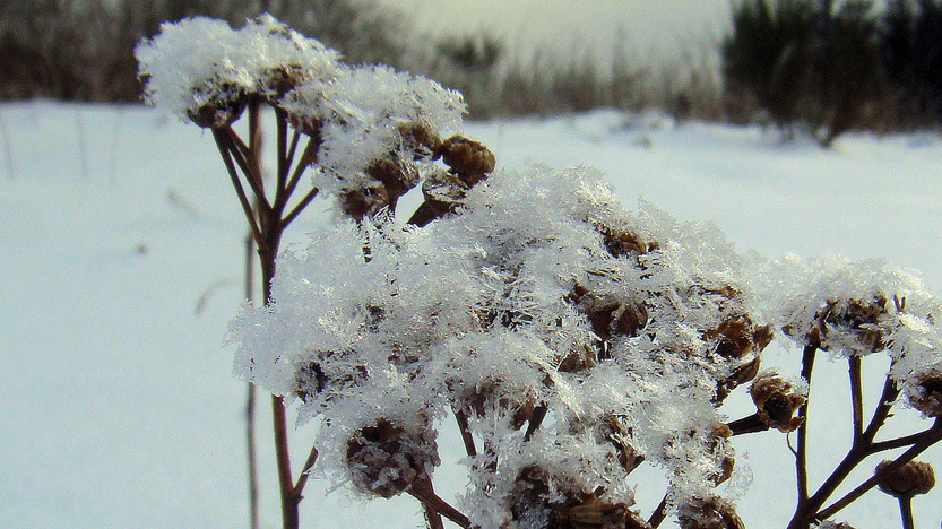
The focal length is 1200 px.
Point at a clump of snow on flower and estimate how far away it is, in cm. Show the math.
Position in the image: (518, 349)
Opposite edges: (234, 330), (752, 364)
Size in pixels = √((752 - 234)² + (364 - 330)²) = 519 px
Real size ≈ 5.7 cm
Distance from the camera = focal length × real size / size in pixels = 1200 × 5.7 / 519 = 13.2 cm
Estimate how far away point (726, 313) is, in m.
0.145
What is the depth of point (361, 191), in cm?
16.9
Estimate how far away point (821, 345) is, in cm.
15.5
